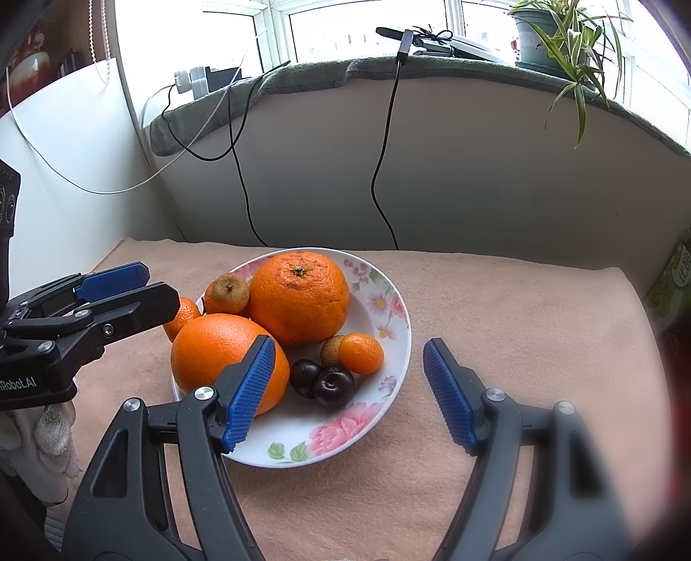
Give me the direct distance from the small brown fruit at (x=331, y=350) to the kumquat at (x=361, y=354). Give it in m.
0.026
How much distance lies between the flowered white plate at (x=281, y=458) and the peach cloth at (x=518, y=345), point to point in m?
0.182
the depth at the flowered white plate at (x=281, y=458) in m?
0.115
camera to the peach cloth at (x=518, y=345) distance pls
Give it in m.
0.169
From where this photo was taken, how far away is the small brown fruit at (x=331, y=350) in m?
0.165
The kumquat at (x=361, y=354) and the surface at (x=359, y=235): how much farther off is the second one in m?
0.275
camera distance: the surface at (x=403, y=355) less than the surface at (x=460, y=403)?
No.
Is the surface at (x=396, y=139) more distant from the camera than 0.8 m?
No.
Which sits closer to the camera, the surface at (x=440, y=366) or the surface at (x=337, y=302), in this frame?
surface at (x=440, y=366)
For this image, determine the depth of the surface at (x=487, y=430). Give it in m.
0.061
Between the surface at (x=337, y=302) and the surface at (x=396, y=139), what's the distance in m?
0.245
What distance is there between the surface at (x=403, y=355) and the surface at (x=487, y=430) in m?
0.090
